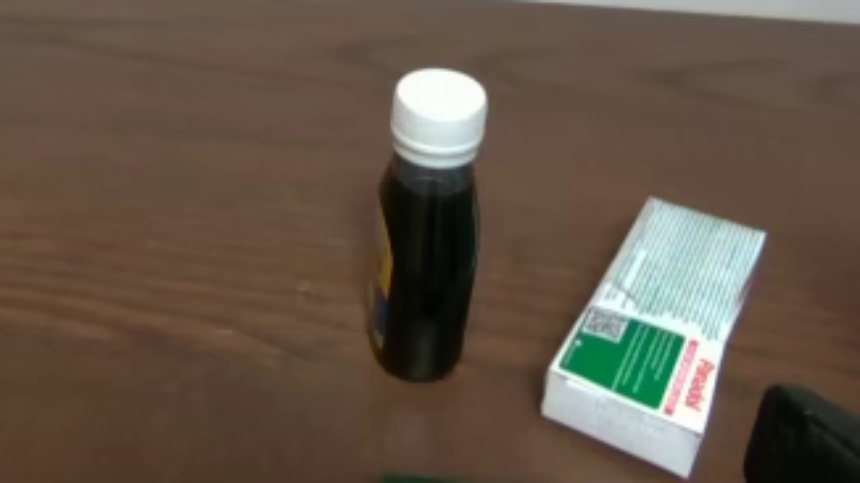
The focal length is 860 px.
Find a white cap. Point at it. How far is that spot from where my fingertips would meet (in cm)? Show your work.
Where the fingertips would meet: at (314, 434), depth ≈ 9.5 cm
White cap: at (436, 98), depth ≈ 26.7 cm
Forward = object depth − fingertip depth = 26.7 − 9.5 = 17.2 cm
Right of the fingertips ≈ 3.6 cm
Down from the fingertips ≈ -4.4 cm
Total distance = √(forward² + right² + down²) = √(17.2² + 3.6² + (-4.4)²) = 18.1 cm
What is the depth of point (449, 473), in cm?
28.2
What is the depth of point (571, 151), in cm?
44.9
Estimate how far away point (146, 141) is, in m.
0.445
